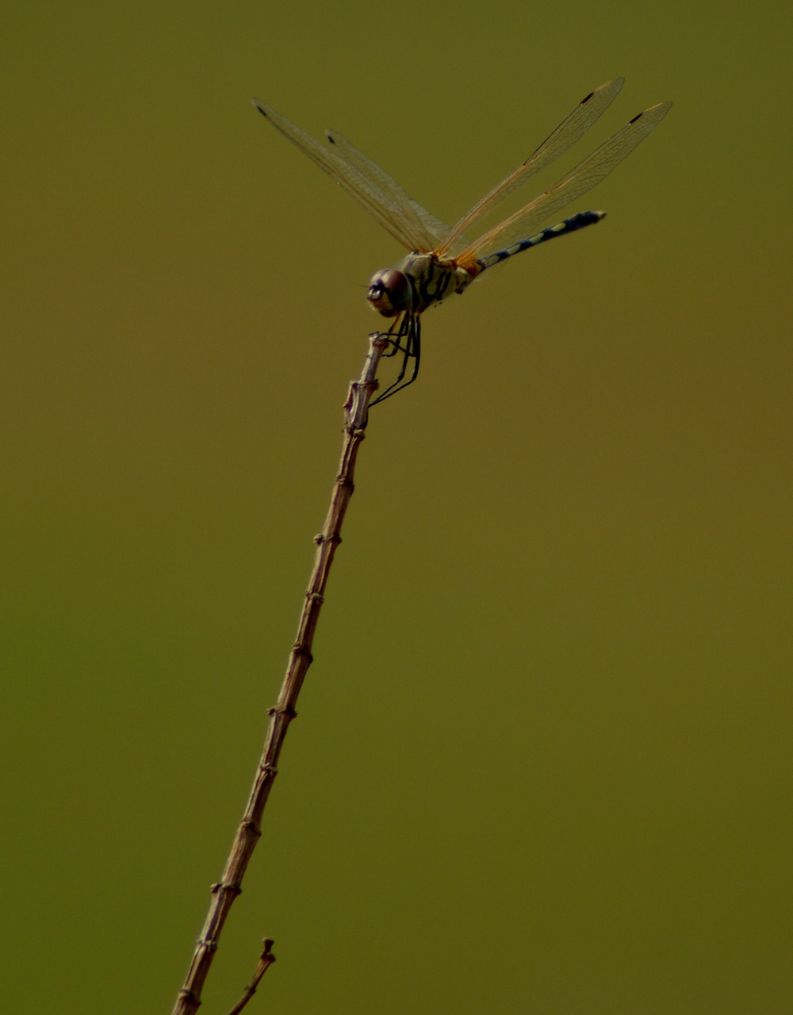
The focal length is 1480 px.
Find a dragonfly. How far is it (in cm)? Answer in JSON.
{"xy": [451, 245], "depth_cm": 18.3}
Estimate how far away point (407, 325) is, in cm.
16.4
